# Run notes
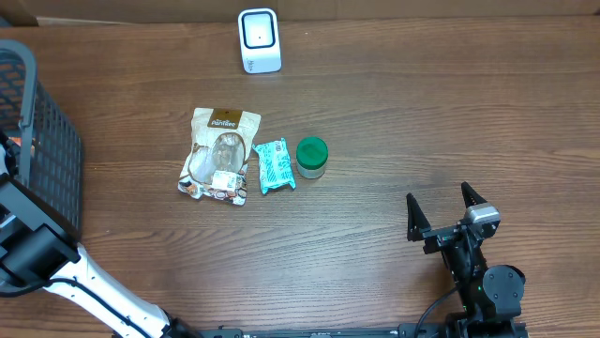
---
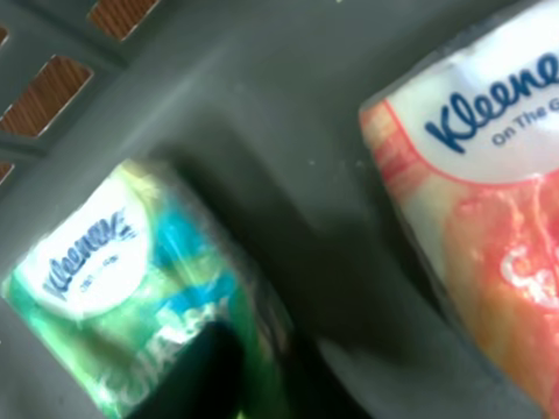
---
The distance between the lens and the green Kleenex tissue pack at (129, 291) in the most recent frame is 3.4 in.
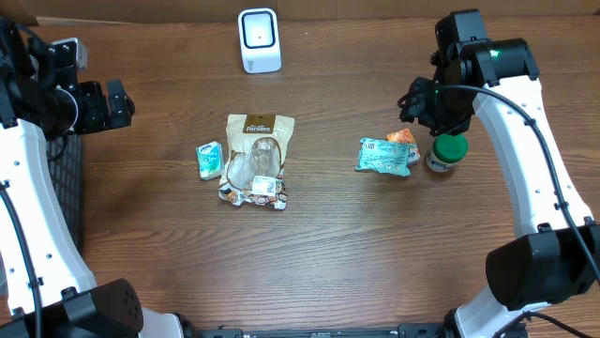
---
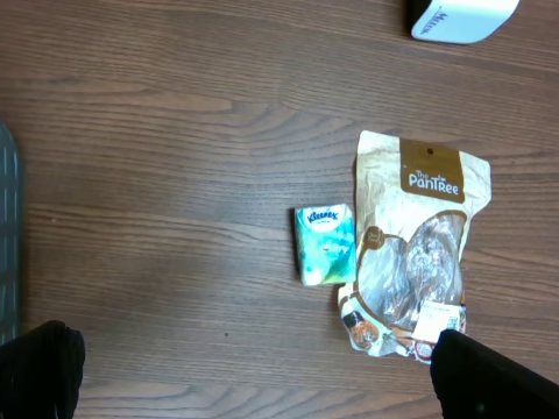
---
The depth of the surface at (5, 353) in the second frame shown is 5.1 in.
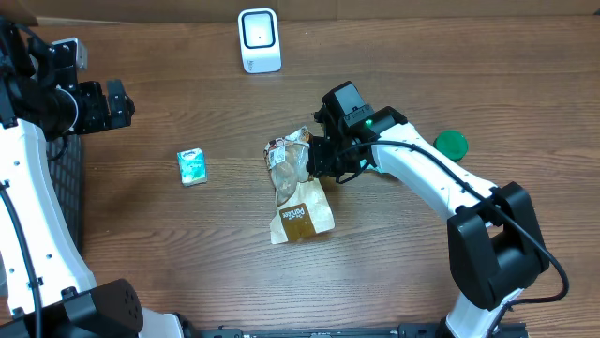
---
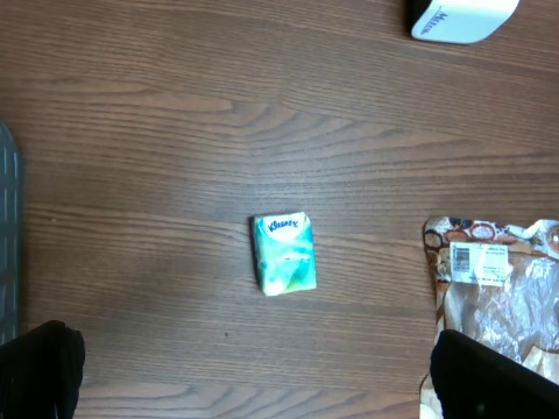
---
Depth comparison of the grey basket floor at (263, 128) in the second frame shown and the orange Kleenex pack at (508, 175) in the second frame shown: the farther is the grey basket floor.
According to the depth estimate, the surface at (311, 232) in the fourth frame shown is 14.4 in from the camera.
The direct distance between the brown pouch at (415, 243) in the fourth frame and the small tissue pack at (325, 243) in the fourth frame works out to 3.7 in.
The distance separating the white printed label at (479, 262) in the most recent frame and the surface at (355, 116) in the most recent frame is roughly 8.0 in.
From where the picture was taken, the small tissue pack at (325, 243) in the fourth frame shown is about 14.3 in away.
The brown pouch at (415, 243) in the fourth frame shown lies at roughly 15.2 in from the camera.
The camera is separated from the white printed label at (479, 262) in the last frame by 16.3 in.
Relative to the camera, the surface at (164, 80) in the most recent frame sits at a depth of 14.4 in.
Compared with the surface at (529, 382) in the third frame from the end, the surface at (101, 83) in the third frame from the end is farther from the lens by 11.2 in.
